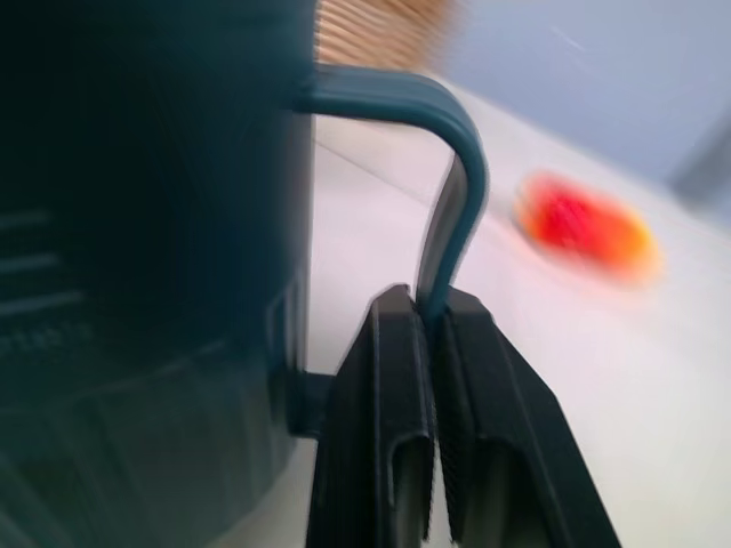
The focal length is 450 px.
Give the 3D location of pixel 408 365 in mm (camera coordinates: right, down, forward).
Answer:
(7, 13, 65)

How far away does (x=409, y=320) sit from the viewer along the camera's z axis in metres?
0.07

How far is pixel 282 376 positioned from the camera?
3.31 inches

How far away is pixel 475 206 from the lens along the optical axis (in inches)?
2.64

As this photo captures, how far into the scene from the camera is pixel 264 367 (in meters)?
0.08

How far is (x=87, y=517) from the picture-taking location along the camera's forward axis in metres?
0.08

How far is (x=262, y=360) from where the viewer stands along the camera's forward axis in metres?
0.08

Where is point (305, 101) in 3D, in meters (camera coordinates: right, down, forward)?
(-0.007, -0.024, 0.062)

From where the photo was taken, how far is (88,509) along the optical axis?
7.4 centimetres

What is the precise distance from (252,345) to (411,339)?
26 millimetres

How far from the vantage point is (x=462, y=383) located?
0.209ft

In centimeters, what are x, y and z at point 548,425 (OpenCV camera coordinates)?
(2.6, 2.1, 6.1)

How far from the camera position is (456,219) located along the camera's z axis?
0.07m
